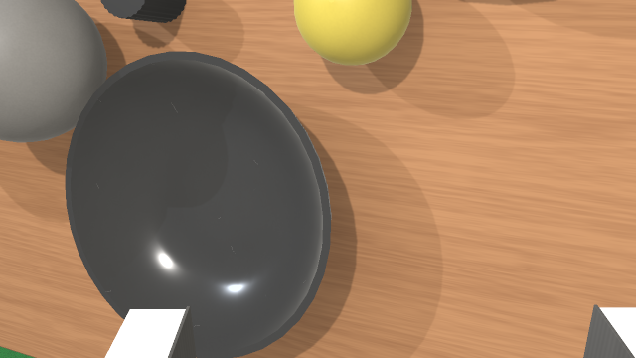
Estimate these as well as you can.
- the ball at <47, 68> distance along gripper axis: 4 in
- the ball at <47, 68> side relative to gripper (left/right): left
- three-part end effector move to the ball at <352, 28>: 0 in to the left / 2 in up / 3 in forward
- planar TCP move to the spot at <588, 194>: 3 in to the right / 0 in up
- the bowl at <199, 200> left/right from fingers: 3 in to the left
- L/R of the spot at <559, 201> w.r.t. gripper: right
